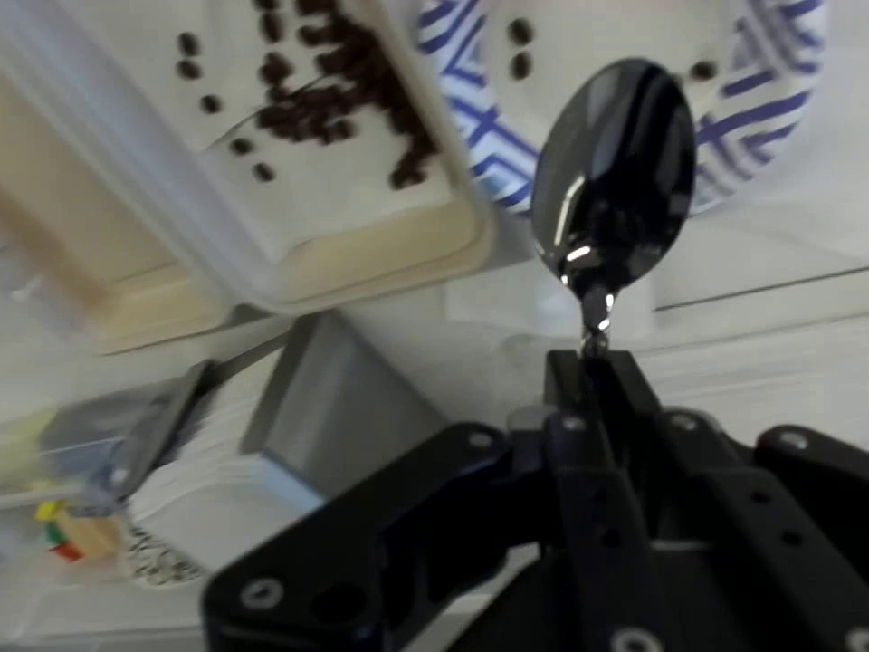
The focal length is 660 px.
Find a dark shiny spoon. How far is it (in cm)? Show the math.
Location: (616, 166)
Edge pixels: (564, 284), (669, 73)
Size in pixels = sqrt((669 - 564)^2 + (284 - 73)^2) = 236 px
True size: about 4.9 cm
Distance = focal length * true size / size in pixels = 660 * 4.9 / 236 = 13.7 cm
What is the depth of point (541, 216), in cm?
15.1
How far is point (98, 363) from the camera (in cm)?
49.0
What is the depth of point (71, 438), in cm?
51.9
